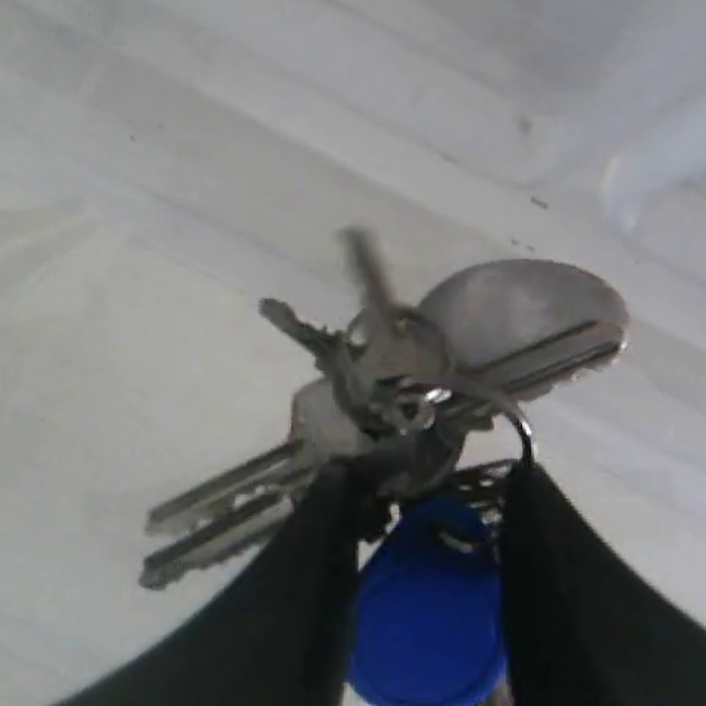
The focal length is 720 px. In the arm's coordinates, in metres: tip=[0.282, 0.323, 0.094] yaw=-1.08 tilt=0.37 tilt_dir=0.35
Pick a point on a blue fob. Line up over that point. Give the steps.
Blue fob: pixel (428, 619)
Where the gripper would land: (430, 513)
Offset right in the picture ≈ -0.002 m
Offset up in the picture ≈ -0.012 m
Picture right, in the arm's axes = (cos(yaw), sin(yaw)) = (cos(-1.08), sin(-1.08)) = (0.471, -0.882)
Picture up, in the arm's axes = (-sin(yaw), cos(yaw)) = (0.882, 0.471)
Move = offset right × picture right + offset up × picture up = -0.002 × (0.471, -0.882) + (-0.012) × (0.882, 0.471) = (-0.012, -0.004) m
Target = tip + move = (0.282, 0.323) + (-0.012, -0.004) = (0.270, 0.319) m
Length of the move = √((-0.012)² + (-0.004)²) = 0.013 m
Lined up to begin with (within 0.02 m)? 0.013 < 0.02, so yes
